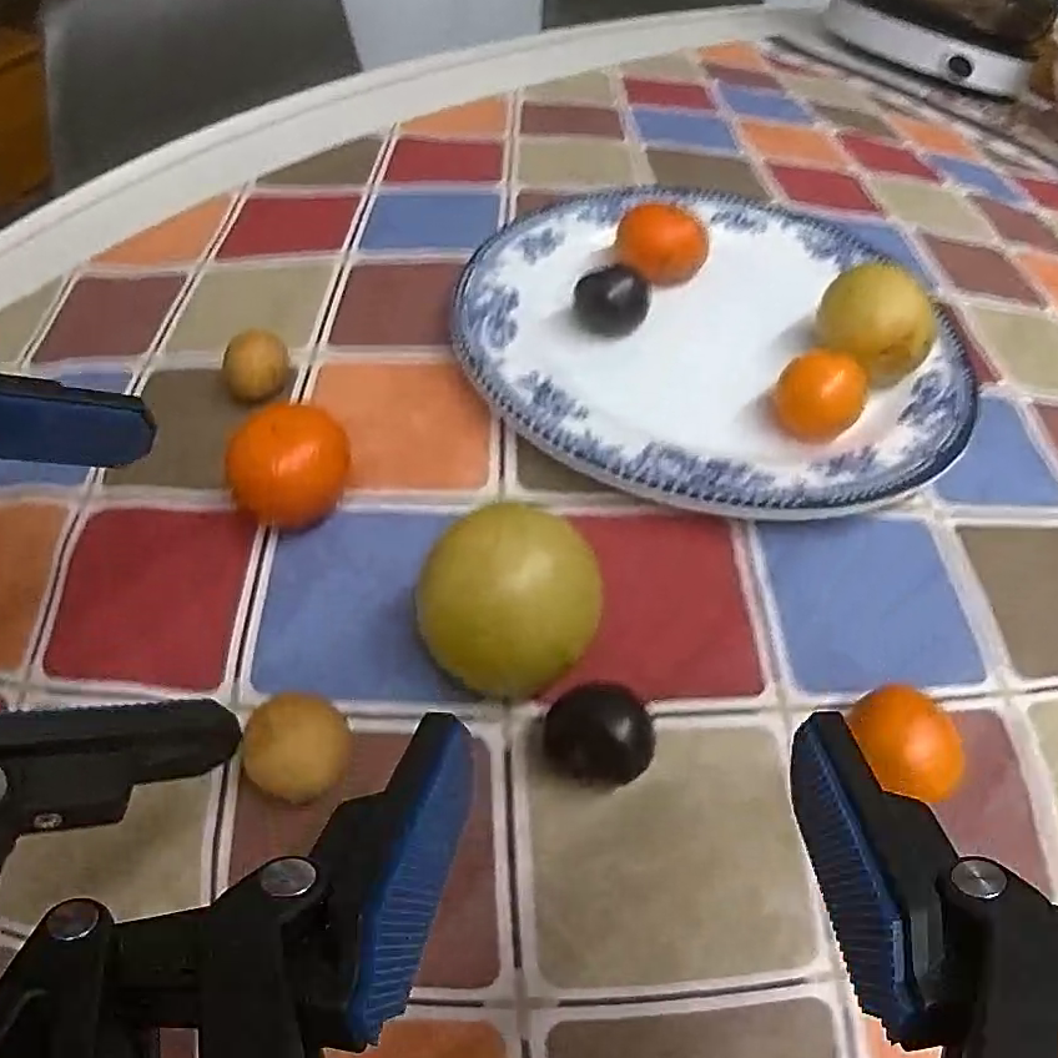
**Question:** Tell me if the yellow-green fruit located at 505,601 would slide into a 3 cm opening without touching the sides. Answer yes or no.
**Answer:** No.

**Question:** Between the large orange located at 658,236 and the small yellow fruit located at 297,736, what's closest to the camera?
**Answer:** The small yellow fruit.

